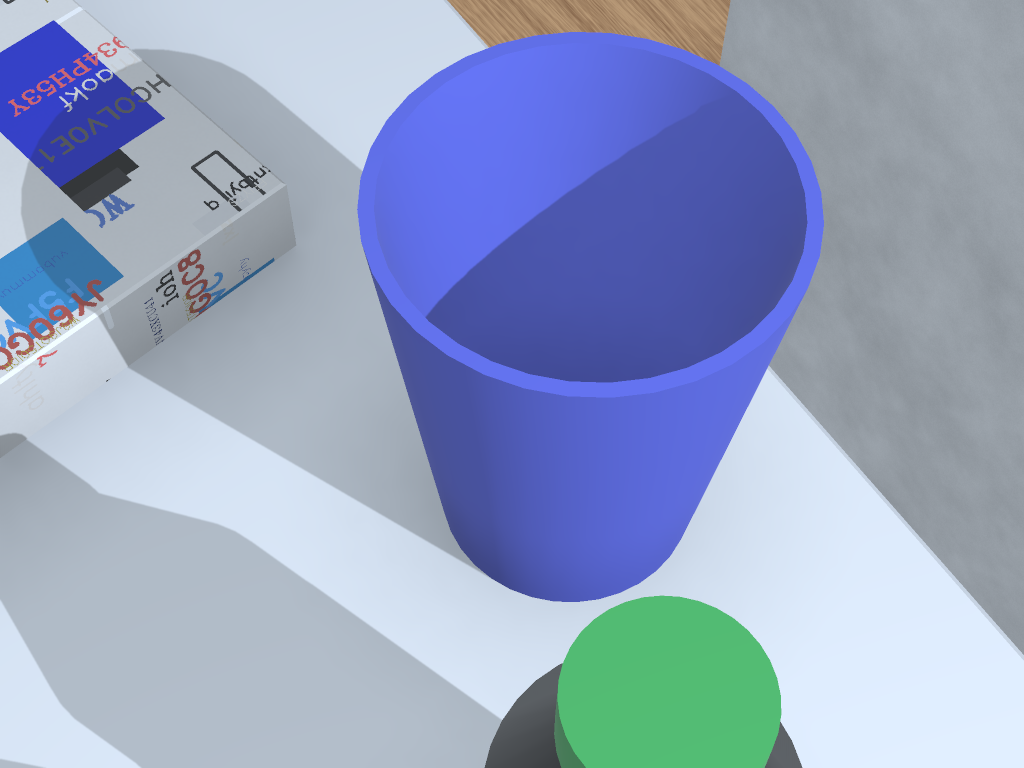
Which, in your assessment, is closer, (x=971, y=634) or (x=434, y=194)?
(x=434, y=194)

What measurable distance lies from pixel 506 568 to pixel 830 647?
0.246 feet

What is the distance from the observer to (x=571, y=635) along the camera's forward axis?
0.367 meters

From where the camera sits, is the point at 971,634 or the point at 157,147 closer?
the point at 971,634

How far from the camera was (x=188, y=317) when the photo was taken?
1.342 ft

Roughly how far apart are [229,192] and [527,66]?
10.9 cm

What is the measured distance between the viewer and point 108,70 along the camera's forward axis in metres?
0.422

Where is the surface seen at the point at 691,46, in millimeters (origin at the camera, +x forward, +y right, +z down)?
(1640, 180, -338)

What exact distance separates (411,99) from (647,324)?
0.090 m

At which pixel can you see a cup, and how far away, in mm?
[584,276], 369 mm

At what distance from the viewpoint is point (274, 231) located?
41.3 centimetres

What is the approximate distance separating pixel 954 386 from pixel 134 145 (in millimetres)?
666

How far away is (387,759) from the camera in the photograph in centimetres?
35.1

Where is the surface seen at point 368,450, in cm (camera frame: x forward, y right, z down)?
(39.2, -3.4, 1.6)

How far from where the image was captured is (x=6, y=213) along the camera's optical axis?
1.301ft

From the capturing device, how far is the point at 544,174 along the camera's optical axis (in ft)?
1.128

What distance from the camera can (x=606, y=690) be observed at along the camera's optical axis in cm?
22.0

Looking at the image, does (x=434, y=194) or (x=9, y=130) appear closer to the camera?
(x=434, y=194)
